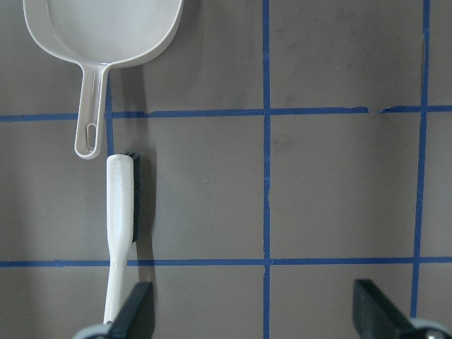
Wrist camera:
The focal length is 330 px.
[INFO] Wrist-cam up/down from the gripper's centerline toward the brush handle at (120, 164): Up
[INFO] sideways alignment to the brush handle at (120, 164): Left 16.4 cm
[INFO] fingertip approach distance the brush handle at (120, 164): 30.5 cm
